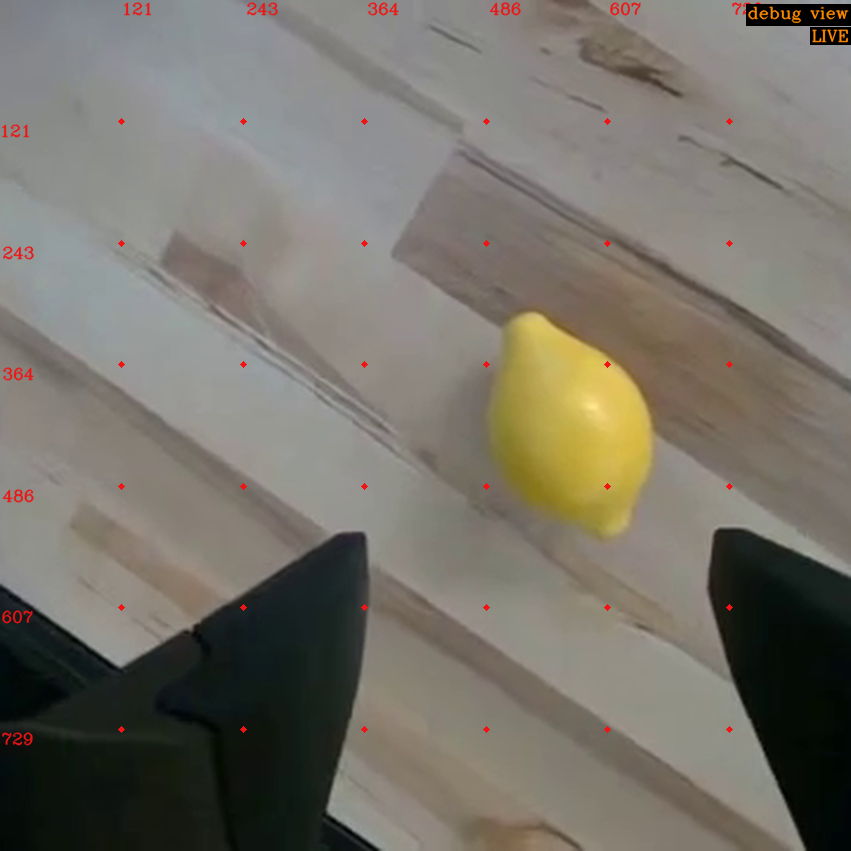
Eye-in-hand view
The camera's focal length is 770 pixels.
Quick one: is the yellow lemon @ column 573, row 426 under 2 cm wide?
no
